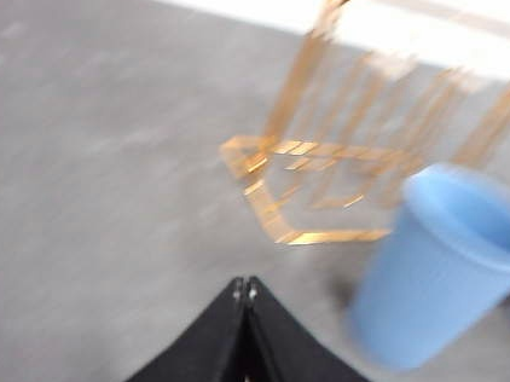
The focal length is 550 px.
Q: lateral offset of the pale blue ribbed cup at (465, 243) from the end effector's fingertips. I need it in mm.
right: 114 mm
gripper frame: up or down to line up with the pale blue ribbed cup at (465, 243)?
down
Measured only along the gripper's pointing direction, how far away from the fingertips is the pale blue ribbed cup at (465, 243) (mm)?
142 mm
